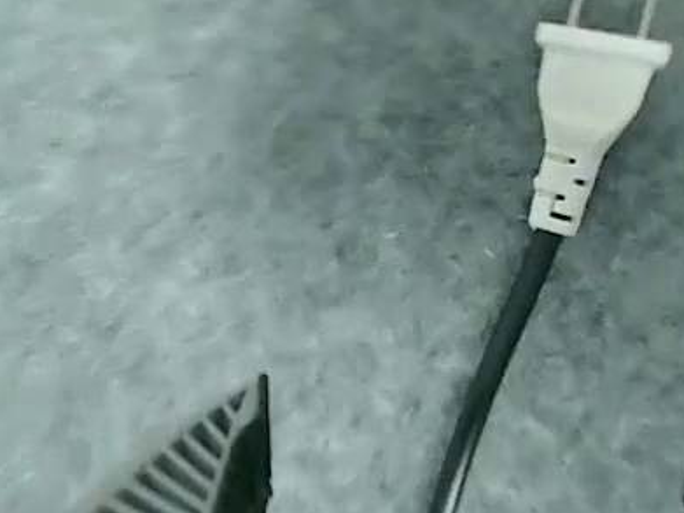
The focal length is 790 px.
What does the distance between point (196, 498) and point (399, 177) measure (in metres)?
0.069

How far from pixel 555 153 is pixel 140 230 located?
0.268 feet

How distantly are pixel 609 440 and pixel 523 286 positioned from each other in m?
0.032

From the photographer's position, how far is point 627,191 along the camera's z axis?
132mm

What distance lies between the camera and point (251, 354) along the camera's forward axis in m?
0.159

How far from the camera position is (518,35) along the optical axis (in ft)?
0.431

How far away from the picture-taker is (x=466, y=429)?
0.480 feet

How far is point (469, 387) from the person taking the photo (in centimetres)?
14.6

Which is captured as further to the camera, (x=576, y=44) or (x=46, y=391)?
(x=46, y=391)

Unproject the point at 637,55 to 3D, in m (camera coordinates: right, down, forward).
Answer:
(0.044, -0.030, 0.119)

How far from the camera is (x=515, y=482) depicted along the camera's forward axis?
0.151 m

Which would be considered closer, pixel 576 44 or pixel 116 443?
pixel 576 44

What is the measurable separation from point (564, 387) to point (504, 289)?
0.82 inches

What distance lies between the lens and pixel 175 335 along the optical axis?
0.161 m

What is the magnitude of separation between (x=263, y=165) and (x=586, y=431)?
7.7 centimetres

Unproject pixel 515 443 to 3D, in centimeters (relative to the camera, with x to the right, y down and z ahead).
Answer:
(3.2, 3.5, 14.9)

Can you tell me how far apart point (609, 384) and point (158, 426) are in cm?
8.9

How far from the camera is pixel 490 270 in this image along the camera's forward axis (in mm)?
142

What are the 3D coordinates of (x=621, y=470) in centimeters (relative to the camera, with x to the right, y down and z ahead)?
(5.0, 3.8, 14.3)

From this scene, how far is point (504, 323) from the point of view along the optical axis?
141 millimetres
